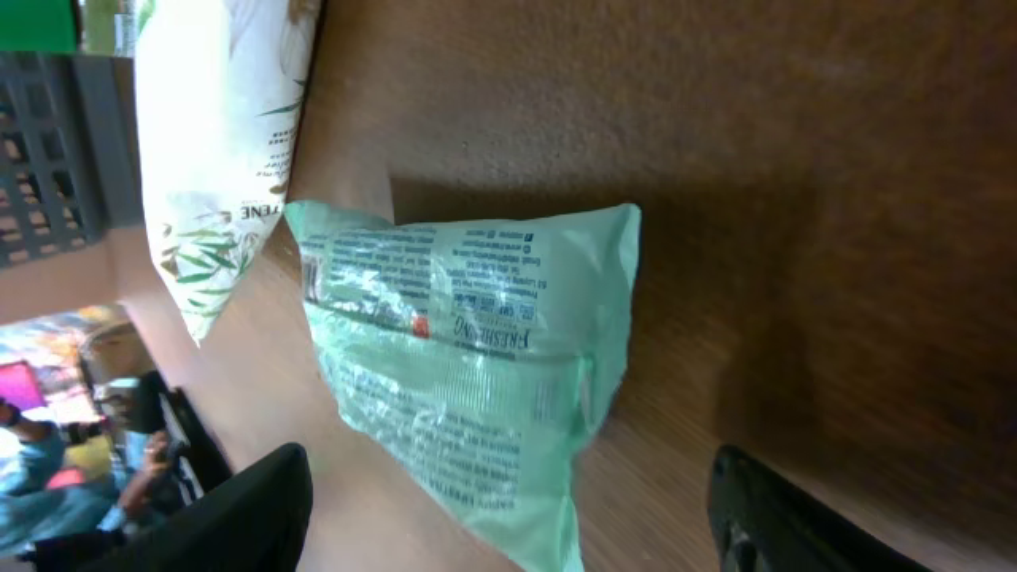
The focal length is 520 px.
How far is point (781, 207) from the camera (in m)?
0.09
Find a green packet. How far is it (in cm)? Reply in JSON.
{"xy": [471, 316], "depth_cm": 10.4}
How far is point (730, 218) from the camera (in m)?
0.09
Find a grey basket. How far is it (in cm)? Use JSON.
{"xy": [51, 197], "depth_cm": 44.2}
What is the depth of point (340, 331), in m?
0.13
